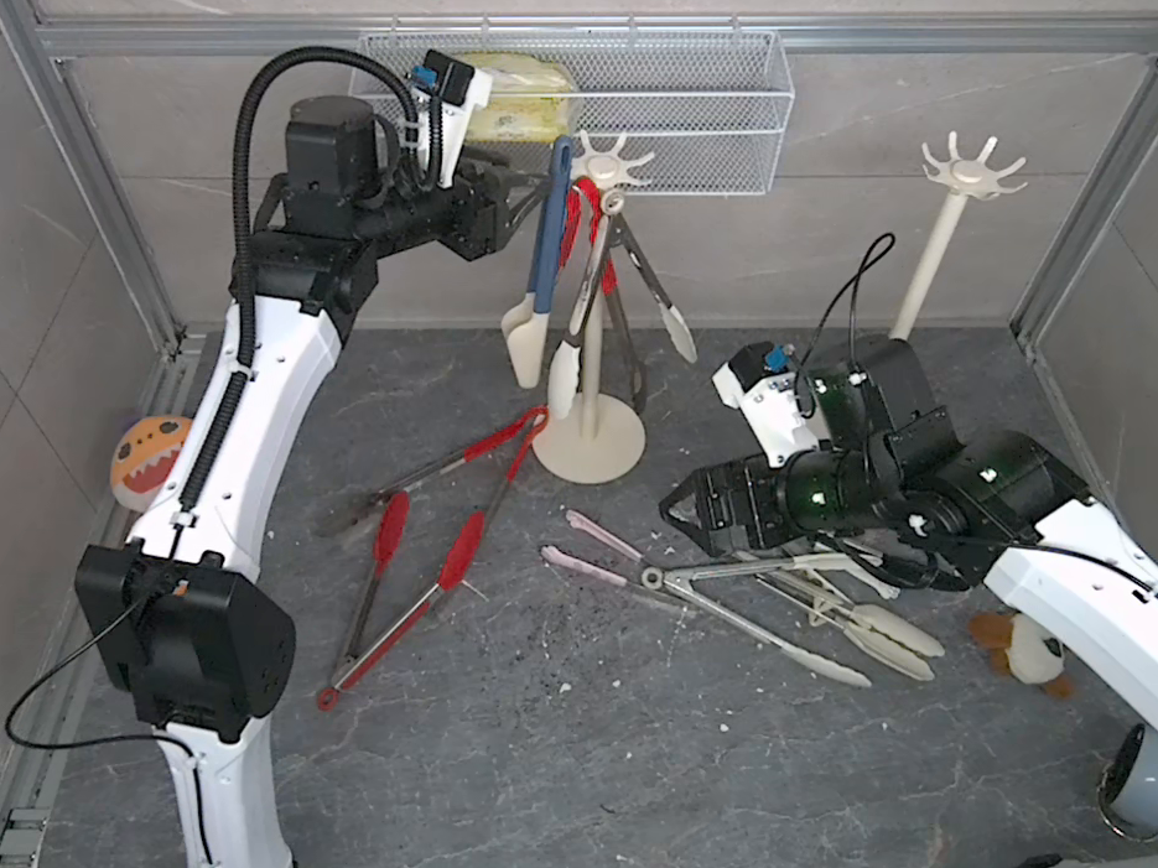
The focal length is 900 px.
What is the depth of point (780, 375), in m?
0.669
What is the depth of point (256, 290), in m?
0.584
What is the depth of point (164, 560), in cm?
49.9
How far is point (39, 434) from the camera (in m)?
0.986
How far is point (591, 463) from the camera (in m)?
1.092
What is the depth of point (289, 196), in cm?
62.0
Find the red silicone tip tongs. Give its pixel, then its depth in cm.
(463, 551), 94.7 cm
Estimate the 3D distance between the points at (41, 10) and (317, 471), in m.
0.566
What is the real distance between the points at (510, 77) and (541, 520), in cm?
48.1
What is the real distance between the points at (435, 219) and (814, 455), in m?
0.337
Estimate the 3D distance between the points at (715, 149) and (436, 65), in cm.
43.5
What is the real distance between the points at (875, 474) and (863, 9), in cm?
59.5
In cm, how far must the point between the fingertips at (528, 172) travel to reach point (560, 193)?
3.7
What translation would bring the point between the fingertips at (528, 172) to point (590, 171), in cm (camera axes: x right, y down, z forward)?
5.4, -0.6, 2.1
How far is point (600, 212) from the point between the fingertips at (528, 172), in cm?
7.0
